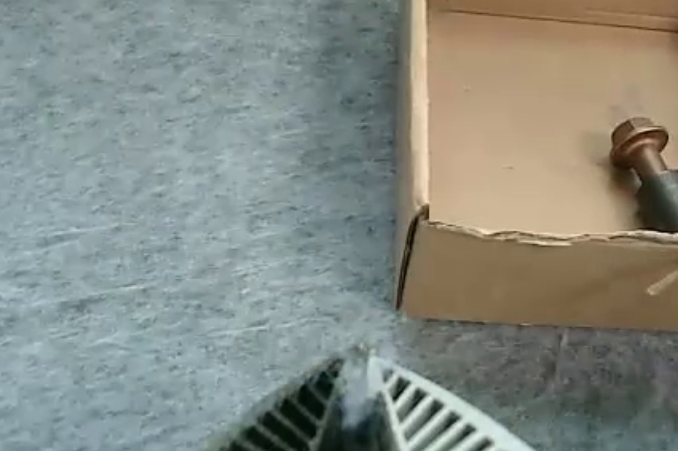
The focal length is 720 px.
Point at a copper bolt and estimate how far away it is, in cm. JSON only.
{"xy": [637, 137], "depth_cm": 24.8}
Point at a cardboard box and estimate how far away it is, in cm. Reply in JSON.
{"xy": [555, 24], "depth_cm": 30.7}
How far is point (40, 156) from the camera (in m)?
0.243
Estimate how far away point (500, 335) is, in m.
0.219
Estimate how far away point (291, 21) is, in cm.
29.8
